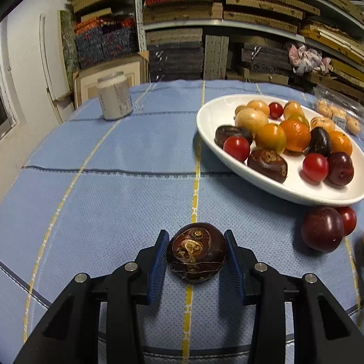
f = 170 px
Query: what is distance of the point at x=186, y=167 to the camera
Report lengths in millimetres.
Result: About 192 millimetres
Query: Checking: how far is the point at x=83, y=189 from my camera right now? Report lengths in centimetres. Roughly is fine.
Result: About 18 centimetres
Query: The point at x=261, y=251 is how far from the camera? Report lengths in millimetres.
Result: About 118 millimetres
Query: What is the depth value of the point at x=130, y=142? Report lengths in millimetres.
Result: About 242 millimetres
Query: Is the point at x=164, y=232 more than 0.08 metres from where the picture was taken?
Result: Yep
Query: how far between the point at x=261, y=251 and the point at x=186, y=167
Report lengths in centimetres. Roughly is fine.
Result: About 12 centimetres
